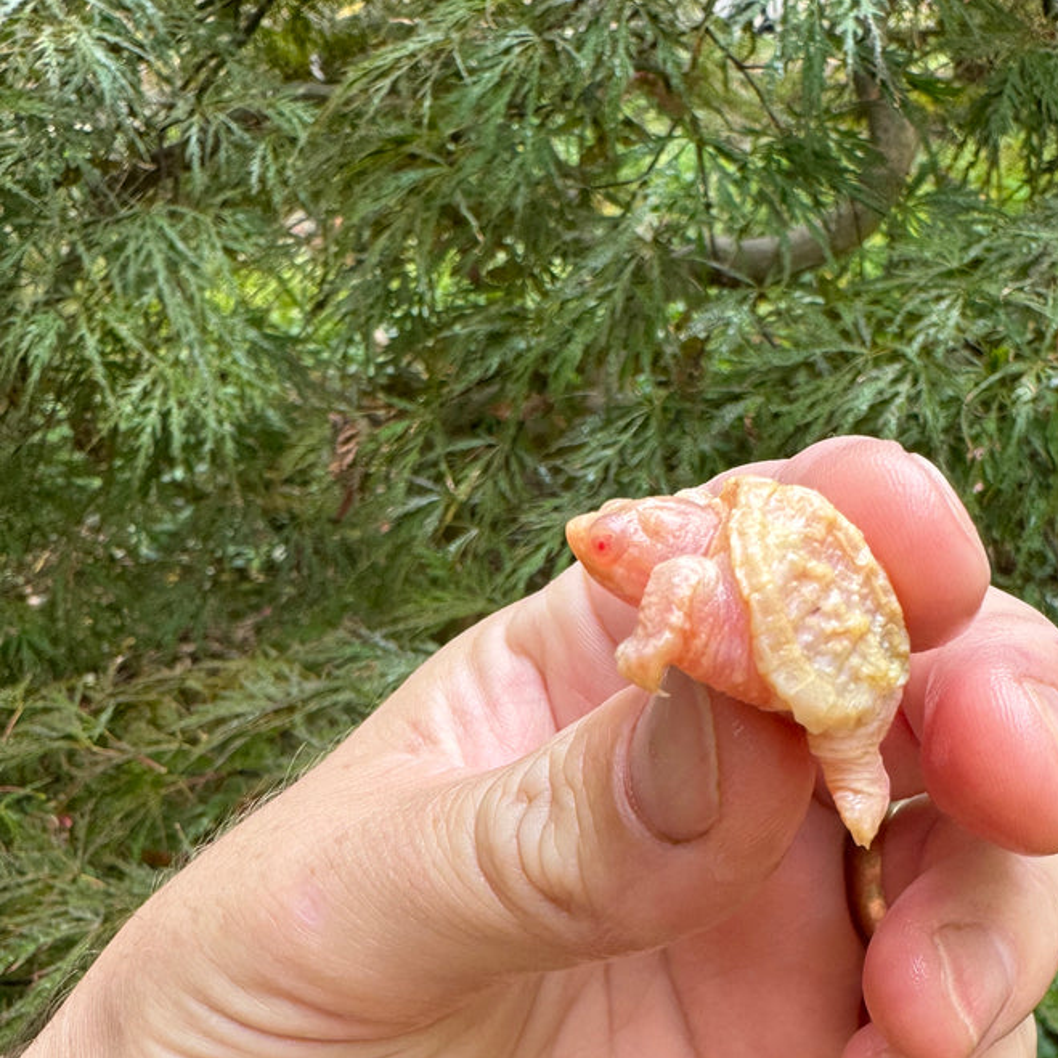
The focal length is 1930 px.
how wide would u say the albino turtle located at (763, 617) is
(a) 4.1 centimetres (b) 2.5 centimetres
b
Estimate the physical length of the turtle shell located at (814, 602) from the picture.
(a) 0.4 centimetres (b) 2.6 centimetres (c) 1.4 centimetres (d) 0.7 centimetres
b
